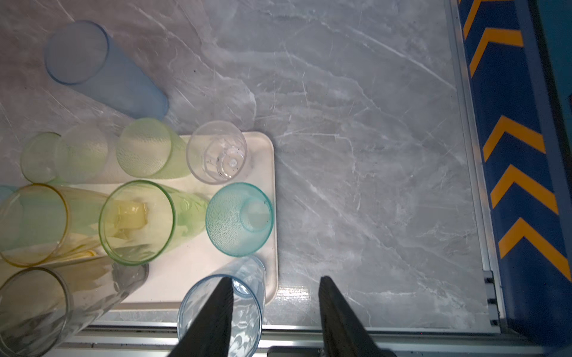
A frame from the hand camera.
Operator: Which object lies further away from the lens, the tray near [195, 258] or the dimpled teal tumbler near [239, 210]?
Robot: the tray
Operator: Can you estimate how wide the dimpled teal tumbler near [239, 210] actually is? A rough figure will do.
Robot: 79mm
